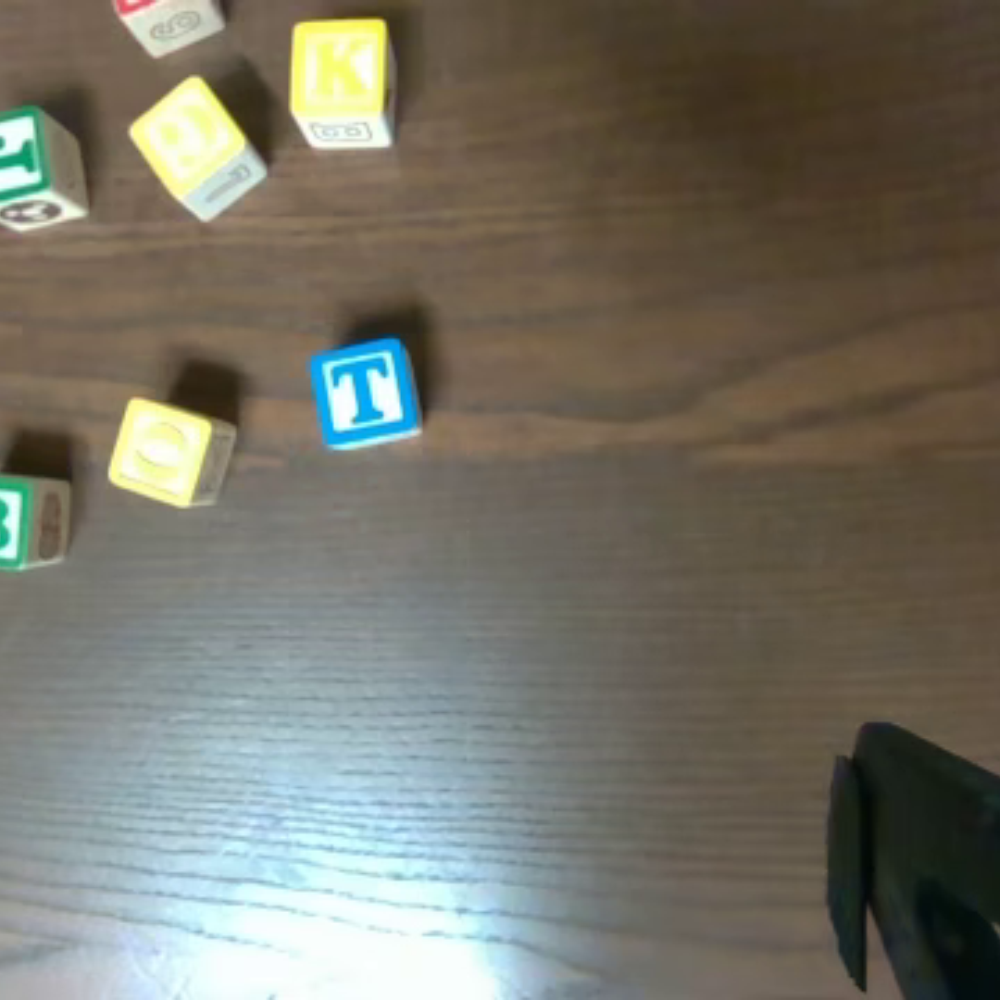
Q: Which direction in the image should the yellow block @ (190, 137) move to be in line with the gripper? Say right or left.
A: right
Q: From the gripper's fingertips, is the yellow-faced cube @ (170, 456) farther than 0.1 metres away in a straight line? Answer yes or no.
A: yes
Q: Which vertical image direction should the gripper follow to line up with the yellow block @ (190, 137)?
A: up
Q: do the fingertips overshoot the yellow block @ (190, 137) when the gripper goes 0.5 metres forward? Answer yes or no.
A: yes
